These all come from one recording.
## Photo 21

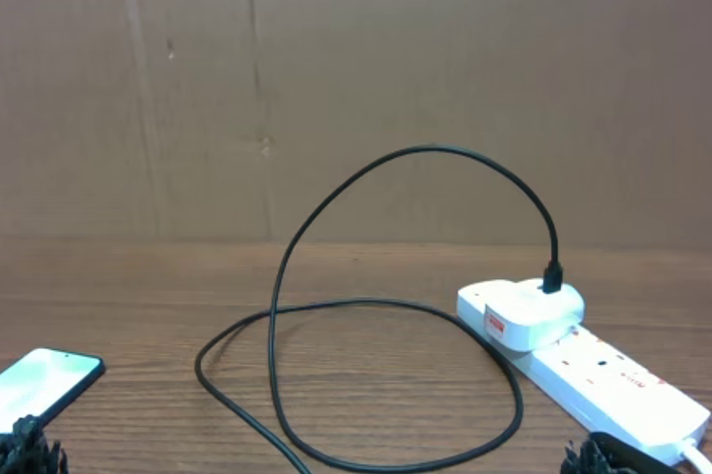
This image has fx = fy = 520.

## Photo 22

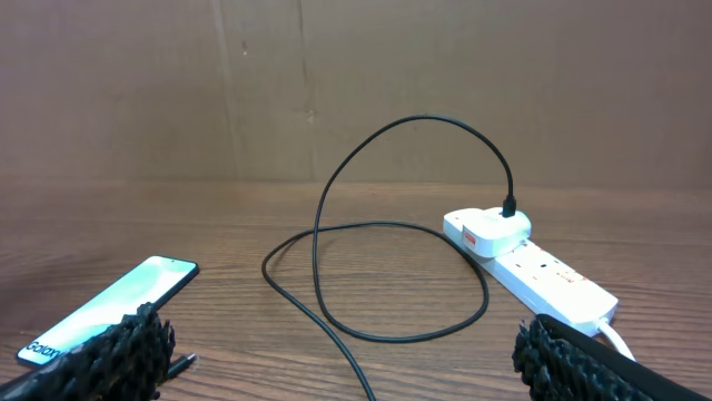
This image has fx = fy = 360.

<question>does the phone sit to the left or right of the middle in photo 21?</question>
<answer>left</answer>
